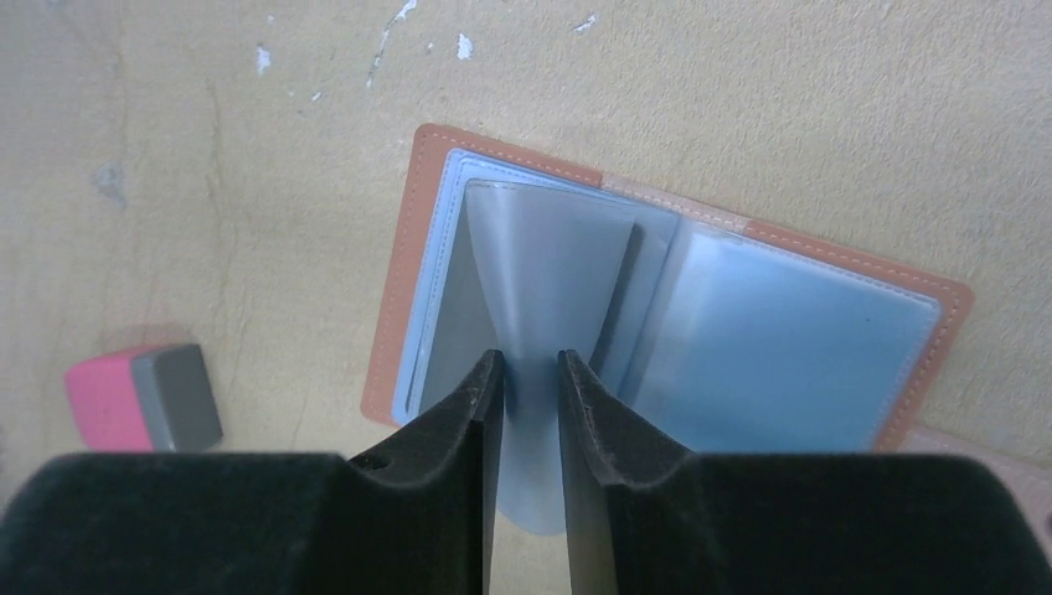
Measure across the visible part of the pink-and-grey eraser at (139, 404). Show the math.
Actual size: about 5.4 cm
Edges: (74, 419), (210, 389)
Apparent size = sqrt((210 - 74)^2 + (419 - 389)^2) = 139 px
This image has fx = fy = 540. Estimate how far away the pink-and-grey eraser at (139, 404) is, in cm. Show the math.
Depth = focal length * actual size / apparent size = 540 * 5.4 / 139 = 21.0 cm
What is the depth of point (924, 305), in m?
0.145
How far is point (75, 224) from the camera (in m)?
0.213
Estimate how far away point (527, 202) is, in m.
0.146
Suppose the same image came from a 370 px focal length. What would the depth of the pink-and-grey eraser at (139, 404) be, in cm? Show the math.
Depth = focal length * actual size / apparent size = 370 * 5.4 / 139 = 14.4 cm
